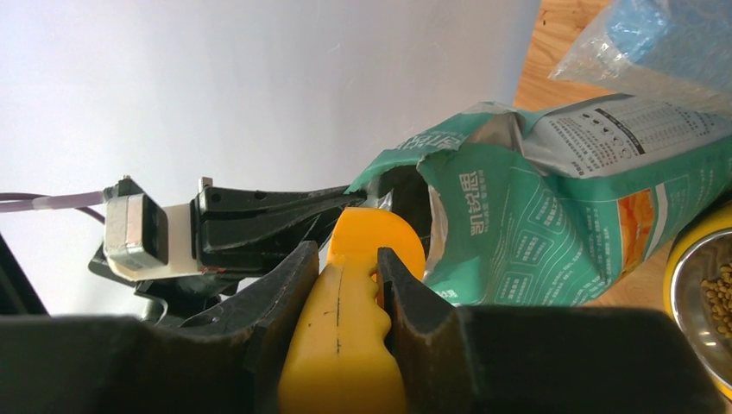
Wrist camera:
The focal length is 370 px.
The estimated depth of pixel x=256, y=355 from the camera is 6 centimeters.
In this image, the depth of pixel x=664, y=105 is roughly 30 centimeters.
The distance from the camera to pixel x=249, y=121 is 65 centimeters.
Measured from the camera, the farther of pixel x=664, y=297 and pixel x=725, y=156 is pixel x=664, y=297.
